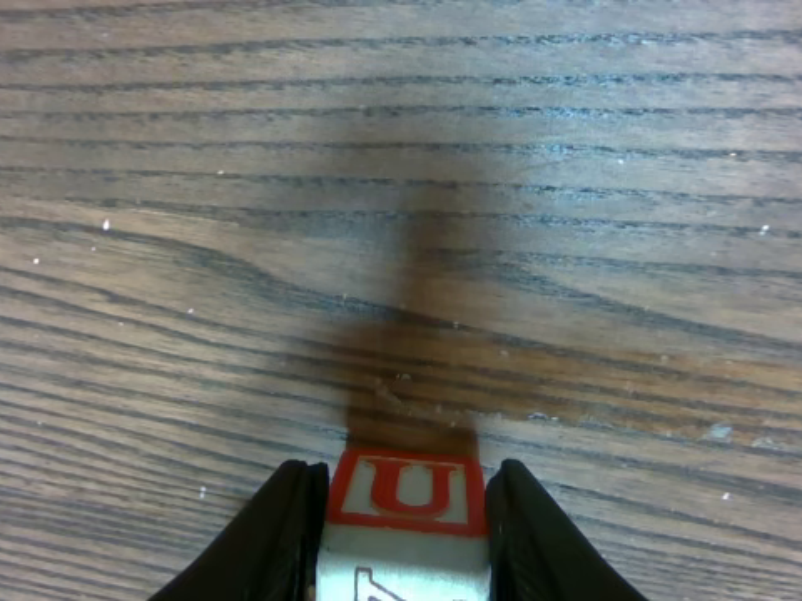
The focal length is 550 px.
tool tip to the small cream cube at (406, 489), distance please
5 millimeters
